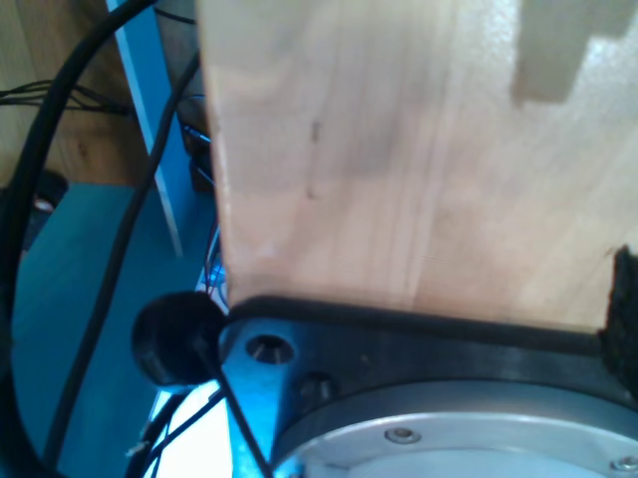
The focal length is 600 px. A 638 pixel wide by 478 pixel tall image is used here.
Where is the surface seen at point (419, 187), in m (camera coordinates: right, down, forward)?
(0.020, -0.011, 0.118)

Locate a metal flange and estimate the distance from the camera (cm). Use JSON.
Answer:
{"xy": [448, 437], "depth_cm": 14.4}

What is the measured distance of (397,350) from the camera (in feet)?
0.48

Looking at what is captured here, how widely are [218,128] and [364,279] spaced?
0.156ft

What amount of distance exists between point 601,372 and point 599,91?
69 millimetres

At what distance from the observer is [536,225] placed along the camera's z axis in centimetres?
12.1

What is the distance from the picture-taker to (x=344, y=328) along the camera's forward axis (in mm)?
144

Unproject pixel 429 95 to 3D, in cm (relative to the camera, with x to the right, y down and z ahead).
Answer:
(1.9, -2.5, 10.4)

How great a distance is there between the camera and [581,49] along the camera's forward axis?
3.77 inches

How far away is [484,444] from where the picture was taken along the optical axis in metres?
0.14

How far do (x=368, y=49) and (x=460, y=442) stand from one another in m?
0.09

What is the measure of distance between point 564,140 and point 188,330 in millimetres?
104

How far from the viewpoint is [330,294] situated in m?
0.14

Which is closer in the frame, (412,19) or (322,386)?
(412,19)

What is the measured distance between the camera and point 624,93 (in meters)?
0.10

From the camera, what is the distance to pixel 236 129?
114 millimetres

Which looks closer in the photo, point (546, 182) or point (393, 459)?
point (546, 182)
